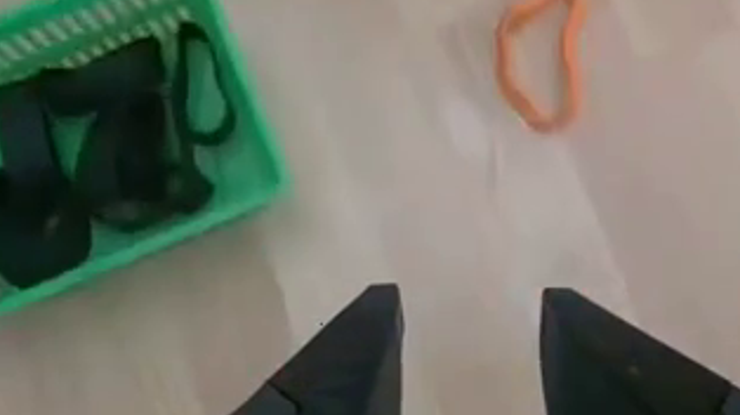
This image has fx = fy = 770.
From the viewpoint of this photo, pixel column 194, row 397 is 330 mm away.
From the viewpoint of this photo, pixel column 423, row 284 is 332 mm away.
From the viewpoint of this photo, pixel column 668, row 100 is 338 mm away.
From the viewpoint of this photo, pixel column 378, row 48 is 351 mm away.
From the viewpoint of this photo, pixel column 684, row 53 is 341 mm away.
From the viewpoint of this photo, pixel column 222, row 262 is 339 mm away.
